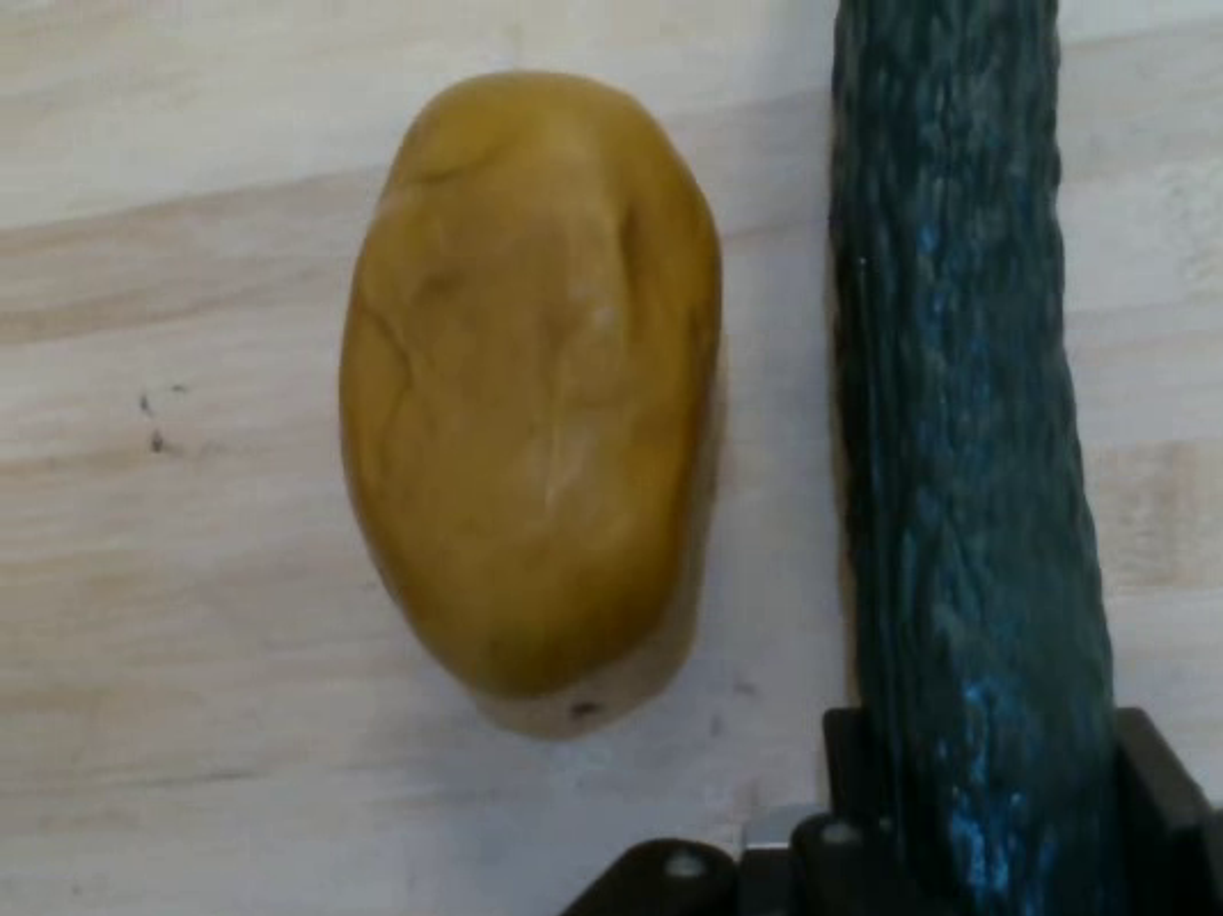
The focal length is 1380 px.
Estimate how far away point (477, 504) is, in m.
0.188
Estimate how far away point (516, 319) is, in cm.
18.7
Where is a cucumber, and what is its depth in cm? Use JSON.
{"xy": [974, 459], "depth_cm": 16.1}
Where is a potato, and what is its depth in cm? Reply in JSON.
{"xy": [532, 378], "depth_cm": 18.7}
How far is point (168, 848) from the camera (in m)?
0.247
